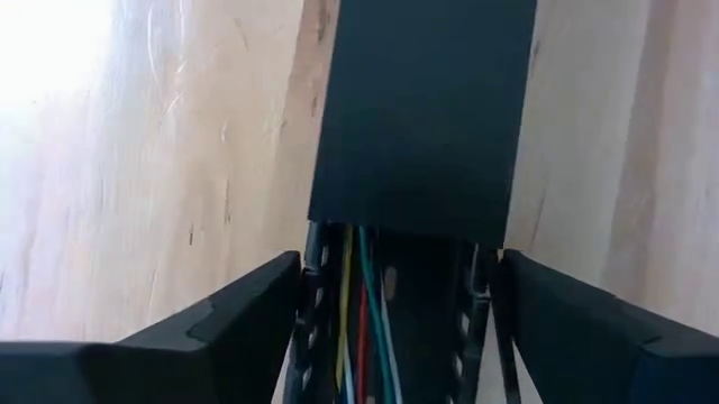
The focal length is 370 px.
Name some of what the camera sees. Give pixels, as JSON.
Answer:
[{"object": "cables", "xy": [362, 336]}]

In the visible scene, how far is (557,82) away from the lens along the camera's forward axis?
0.14m

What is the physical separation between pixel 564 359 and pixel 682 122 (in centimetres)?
12.4

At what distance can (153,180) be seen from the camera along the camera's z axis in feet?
0.51

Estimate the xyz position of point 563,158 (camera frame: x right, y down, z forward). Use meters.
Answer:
(0.079, -0.018, 0.143)

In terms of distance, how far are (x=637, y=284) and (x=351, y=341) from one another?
0.375 ft

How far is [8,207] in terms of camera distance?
163 mm

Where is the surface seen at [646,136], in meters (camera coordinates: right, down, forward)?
(0.111, -0.027, 0.140)

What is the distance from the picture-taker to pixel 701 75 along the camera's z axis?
0.456 feet

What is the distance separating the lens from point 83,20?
0.16 meters

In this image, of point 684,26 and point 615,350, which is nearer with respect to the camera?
point 615,350

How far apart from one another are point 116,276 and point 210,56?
0.342 feet

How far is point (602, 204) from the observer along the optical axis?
141 mm

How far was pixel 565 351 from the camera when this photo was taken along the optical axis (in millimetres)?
73

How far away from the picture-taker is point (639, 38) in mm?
141

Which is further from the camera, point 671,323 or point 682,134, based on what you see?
point 682,134

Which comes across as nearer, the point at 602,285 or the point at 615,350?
the point at 615,350

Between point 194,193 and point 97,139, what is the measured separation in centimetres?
5.2
